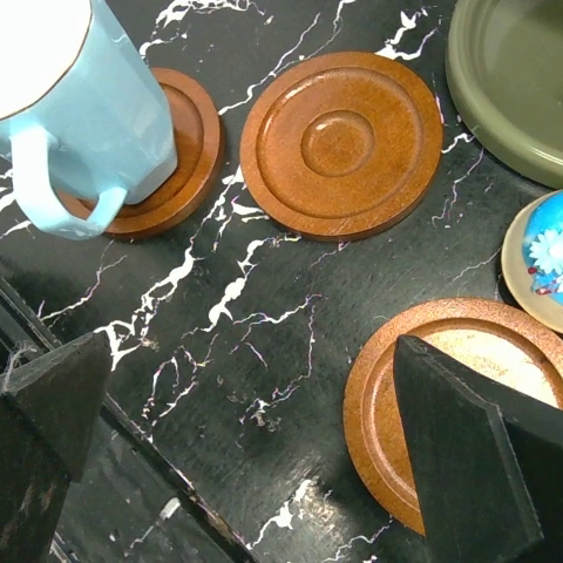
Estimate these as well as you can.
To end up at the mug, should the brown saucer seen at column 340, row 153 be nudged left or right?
left

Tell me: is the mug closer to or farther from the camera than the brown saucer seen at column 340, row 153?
closer

